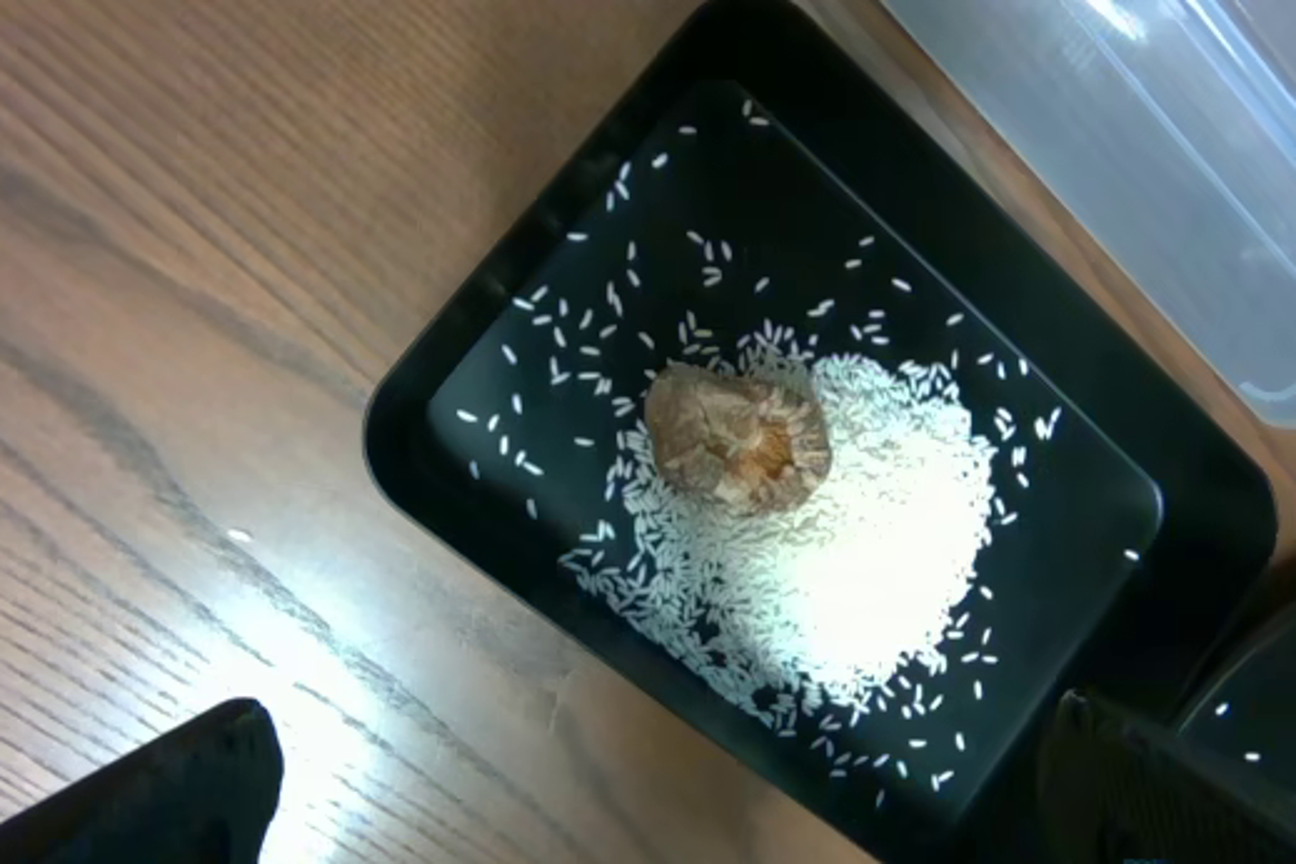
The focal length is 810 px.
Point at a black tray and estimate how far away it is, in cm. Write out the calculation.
Pixel: (792, 183)
Endpoints: (534, 208), (1161, 710)
Size in the image = √((1161 − 534)² + (710 − 208)²) = 803 px
Real size ≈ 28.8 cm
Depth = focal length × real size ÷ size in the image = 810 × 28.8 ÷ 803 = 29.1 cm
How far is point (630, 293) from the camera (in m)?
0.271
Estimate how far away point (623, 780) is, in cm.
28.1
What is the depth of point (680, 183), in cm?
27.4
